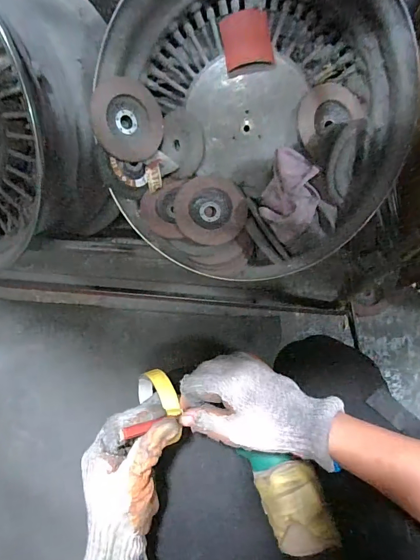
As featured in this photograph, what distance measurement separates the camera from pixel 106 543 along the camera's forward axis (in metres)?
0.302

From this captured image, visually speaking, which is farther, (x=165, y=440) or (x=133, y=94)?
(x=133, y=94)

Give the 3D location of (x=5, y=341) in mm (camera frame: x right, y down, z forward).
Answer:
(-434, 133, 753)

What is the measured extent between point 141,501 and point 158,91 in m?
0.499

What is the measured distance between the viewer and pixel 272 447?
0.326m

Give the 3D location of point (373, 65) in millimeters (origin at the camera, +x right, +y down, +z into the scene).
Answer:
(196, -254, 478)

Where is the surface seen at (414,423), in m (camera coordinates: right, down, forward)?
(0.237, 0.168, 0.413)

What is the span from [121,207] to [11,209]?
0.175 m

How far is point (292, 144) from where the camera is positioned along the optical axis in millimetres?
482

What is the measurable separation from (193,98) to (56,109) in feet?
0.555

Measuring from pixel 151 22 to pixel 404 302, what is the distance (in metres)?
0.623

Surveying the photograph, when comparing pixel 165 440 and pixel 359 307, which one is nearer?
pixel 165 440

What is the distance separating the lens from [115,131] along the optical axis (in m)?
0.489

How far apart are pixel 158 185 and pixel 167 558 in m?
0.463

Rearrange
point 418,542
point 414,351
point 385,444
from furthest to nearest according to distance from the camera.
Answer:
point 414,351
point 418,542
point 385,444

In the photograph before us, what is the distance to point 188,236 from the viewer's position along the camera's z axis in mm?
492

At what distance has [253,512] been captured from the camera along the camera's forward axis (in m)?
0.378

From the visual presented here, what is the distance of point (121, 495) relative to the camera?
0.314 m

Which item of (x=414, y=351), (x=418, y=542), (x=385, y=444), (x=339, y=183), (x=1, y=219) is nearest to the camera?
(x=385, y=444)

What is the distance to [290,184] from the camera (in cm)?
44.5

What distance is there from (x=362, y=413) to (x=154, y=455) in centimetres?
24.0

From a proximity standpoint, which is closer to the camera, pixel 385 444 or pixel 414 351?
pixel 385 444

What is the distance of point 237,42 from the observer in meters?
0.478
